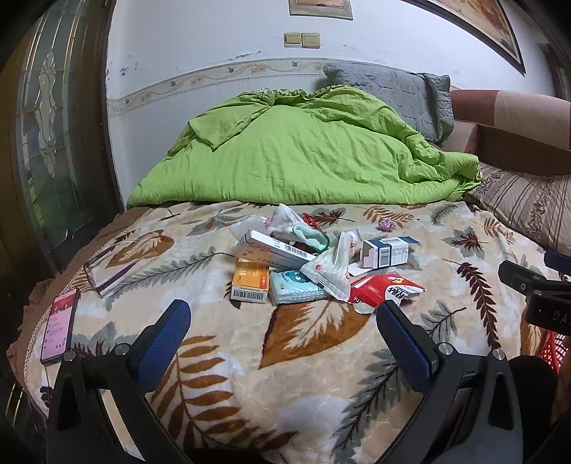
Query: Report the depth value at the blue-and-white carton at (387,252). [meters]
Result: Somewhere near 0.324 m.
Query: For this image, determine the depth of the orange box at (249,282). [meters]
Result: It's about 0.271 m away.
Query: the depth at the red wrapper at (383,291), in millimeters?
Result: 241 mm, roughly.
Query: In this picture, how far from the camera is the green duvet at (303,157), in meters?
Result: About 0.656 m from the camera.
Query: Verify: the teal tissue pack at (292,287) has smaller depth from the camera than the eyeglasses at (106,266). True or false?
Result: true
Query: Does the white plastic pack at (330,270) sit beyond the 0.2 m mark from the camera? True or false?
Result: true
